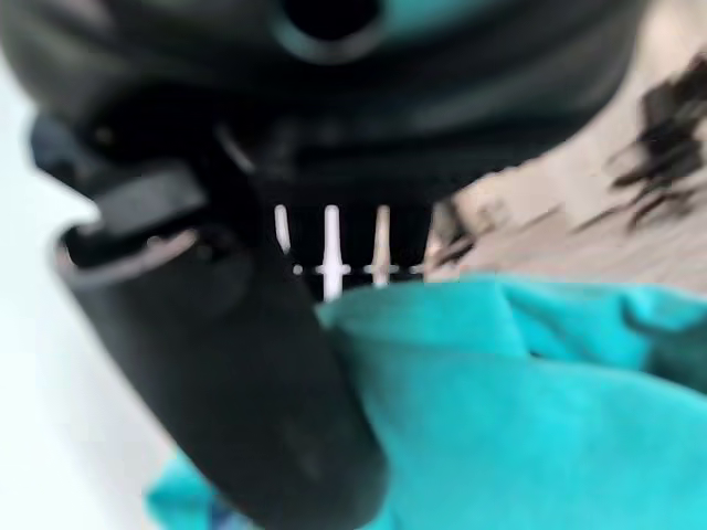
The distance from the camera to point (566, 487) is 6 cm.
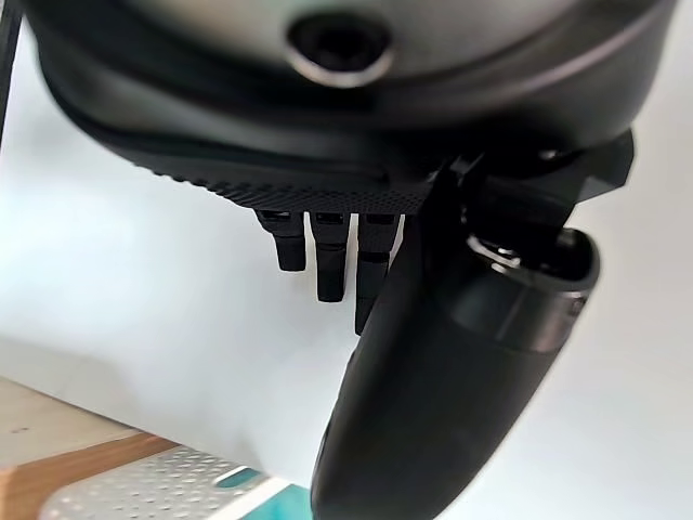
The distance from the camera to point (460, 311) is 7 cm.
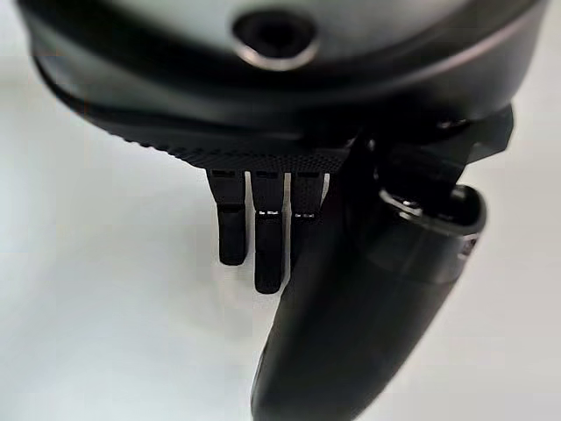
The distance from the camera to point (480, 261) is 17 cm.
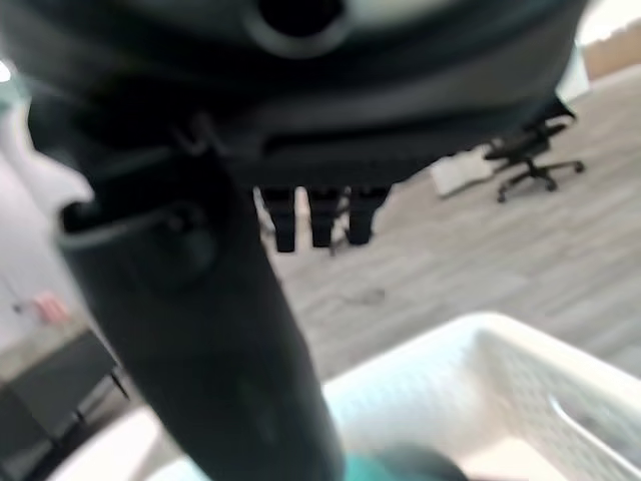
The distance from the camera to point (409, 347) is 29 cm.
